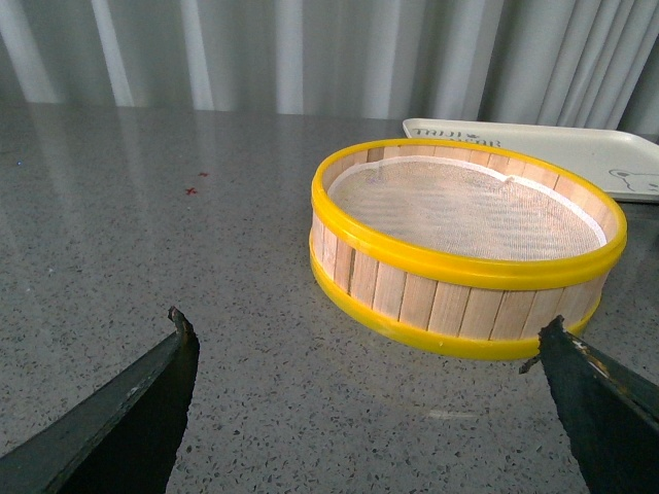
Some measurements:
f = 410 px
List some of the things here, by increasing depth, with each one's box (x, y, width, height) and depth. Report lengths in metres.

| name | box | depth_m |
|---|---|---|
| yellow rimmed wooden basket | [310, 139, 317, 221] | 0.231 |
| white plastic tray | [403, 118, 256, 85] | 0.582 |

